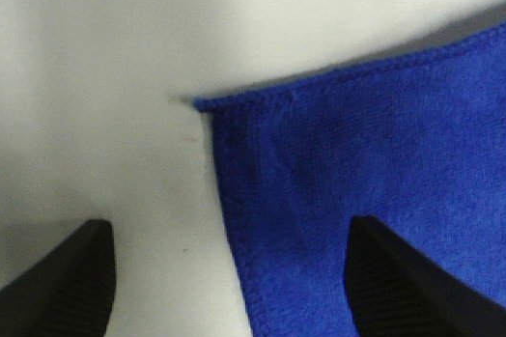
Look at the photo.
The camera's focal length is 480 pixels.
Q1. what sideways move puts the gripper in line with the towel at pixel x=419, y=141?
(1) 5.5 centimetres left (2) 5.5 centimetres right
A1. (2)

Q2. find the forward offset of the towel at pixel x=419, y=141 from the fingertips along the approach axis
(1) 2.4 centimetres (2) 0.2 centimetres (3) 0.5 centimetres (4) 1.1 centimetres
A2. (1)

